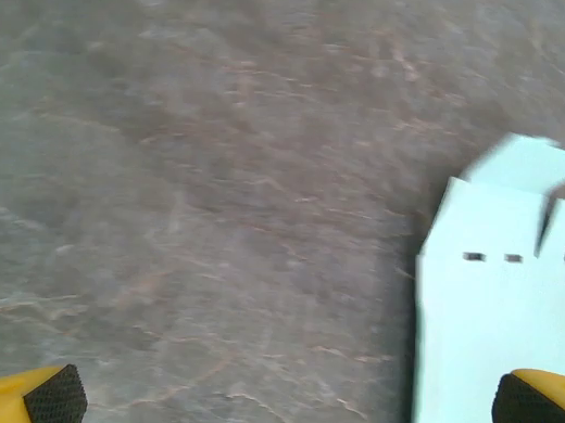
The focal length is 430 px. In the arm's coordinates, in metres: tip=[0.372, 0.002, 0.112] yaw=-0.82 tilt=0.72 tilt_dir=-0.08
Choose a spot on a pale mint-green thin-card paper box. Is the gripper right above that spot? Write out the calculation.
Pale mint-green thin-card paper box: pixel (506, 327)
Going straight down, the gripper lands at: (163, 316)
Gap right in the image: about 0.236 m
Gap up in the image: about -0.034 m
Image right, in the arm's axes = (cos(yaw), sin(yaw)) = (cos(-0.82), sin(-0.82)) = (0.682, -0.731)
Image up, in the arm's axes = (-sin(yaw), cos(yaw)) = (0.731, 0.682)
Move = gap right * image right + gap up * image up = 0.236 * (0.682, -0.731) + (-0.034) * (0.731, 0.682) = (0.136, -0.196) m
Goal = tip + move = (0.372, 0.002) + (0.136, -0.196) = (0.508, -0.194) m
Length of the move = sqrt(0.136^2 + (-0.196)^2) = 0.239 m
Lined up (within 0.02 m)? 0.239 >= 0.02, so no
